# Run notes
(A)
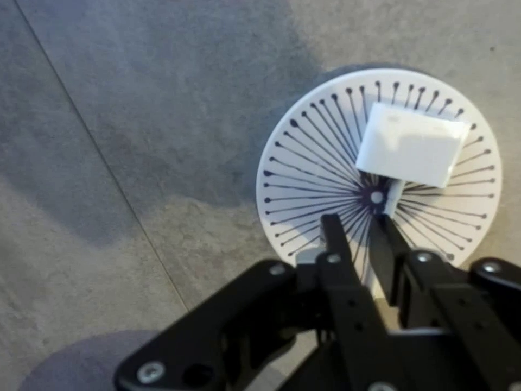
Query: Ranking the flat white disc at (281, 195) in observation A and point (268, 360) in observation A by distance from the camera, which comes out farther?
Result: flat white disc at (281, 195) in observation A
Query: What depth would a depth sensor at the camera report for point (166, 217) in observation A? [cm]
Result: 19.2
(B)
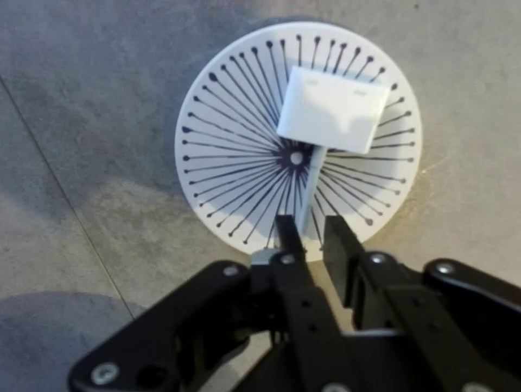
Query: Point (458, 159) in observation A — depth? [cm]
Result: 15.0
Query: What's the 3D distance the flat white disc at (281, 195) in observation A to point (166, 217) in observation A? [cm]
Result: 5.8
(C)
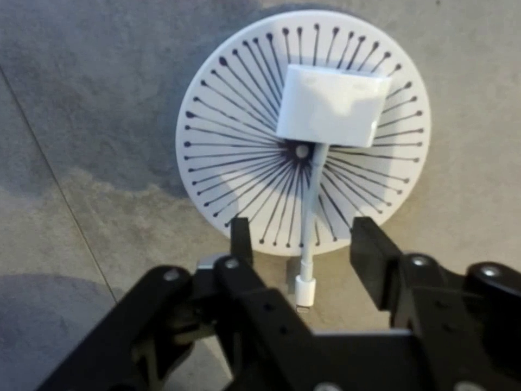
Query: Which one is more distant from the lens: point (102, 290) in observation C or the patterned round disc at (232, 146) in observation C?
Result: point (102, 290) in observation C
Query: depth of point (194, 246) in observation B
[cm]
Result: 19.5
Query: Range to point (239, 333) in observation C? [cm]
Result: 10.1
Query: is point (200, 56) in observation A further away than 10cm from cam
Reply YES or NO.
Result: YES
